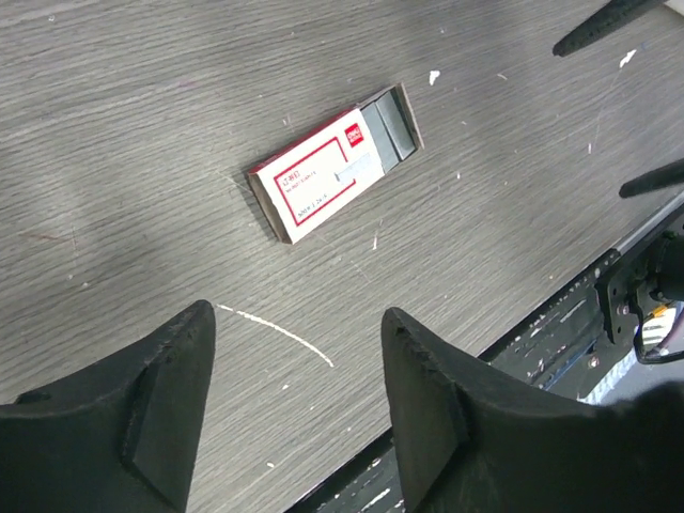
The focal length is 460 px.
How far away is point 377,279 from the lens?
0.890ft

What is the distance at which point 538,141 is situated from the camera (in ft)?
1.141

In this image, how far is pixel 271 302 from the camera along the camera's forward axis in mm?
231

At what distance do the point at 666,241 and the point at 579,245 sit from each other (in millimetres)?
118

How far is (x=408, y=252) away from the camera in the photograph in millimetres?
284

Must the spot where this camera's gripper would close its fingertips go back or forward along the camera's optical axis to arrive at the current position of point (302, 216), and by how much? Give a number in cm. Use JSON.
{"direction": "forward", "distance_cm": 7.1}

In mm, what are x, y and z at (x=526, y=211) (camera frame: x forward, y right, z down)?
(349, 133, -33)

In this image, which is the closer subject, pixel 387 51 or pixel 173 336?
pixel 173 336

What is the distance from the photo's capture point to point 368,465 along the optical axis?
0.286 metres

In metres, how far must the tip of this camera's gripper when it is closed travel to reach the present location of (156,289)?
0.081

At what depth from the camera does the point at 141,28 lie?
18.0 cm

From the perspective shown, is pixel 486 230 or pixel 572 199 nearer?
pixel 486 230

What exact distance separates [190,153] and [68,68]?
0.055 metres

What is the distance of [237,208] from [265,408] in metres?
0.104

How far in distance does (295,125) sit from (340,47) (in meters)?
0.049

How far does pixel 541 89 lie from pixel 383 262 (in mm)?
185

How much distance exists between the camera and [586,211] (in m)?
0.400

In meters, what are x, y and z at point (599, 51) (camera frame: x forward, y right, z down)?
(0.381, 0.202, -0.162)

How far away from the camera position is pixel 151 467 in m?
0.085

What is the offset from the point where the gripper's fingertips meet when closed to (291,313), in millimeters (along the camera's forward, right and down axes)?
(90, -11, 11)

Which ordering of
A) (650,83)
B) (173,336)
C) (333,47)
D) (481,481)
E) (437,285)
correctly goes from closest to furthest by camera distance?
1. (481,481)
2. (173,336)
3. (333,47)
4. (437,285)
5. (650,83)

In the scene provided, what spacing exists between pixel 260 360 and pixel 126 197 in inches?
4.02

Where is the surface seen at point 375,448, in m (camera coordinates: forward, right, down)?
(0.289, 0.020, 0.120)

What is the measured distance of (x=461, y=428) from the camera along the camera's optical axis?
76mm

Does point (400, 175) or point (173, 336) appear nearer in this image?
point (173, 336)

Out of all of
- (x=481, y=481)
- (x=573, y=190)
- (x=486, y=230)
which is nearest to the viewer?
(x=481, y=481)

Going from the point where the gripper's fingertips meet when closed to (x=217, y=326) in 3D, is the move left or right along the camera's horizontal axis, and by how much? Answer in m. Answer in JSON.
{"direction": "left", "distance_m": 0.044}
